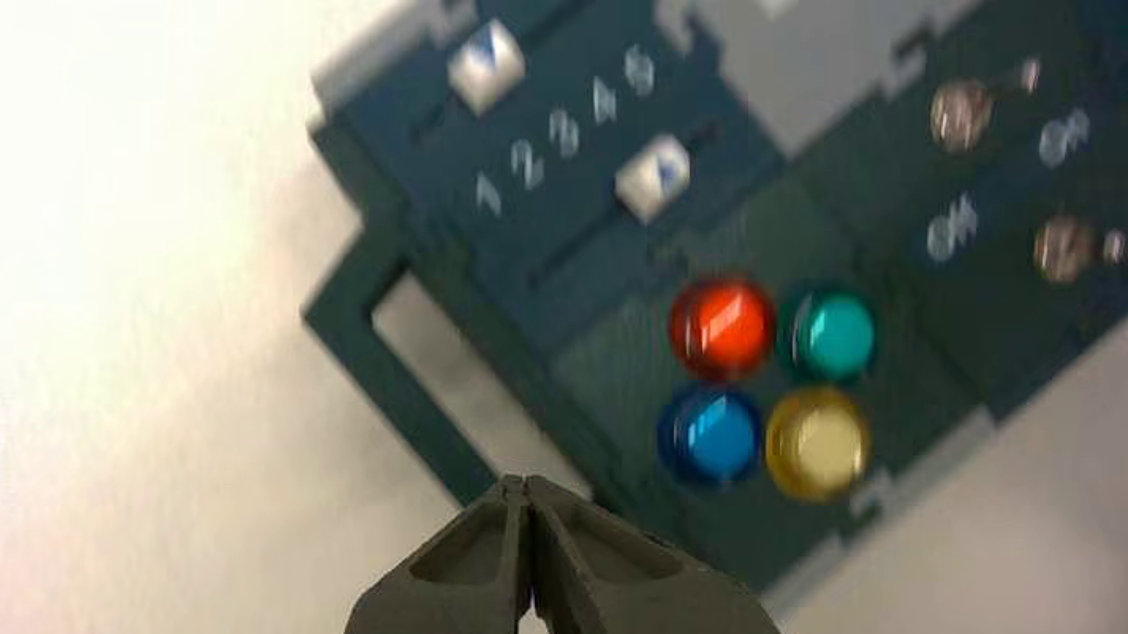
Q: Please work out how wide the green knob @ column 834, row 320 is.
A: 2.4 centimeters
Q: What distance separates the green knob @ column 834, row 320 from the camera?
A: 20.4 centimeters
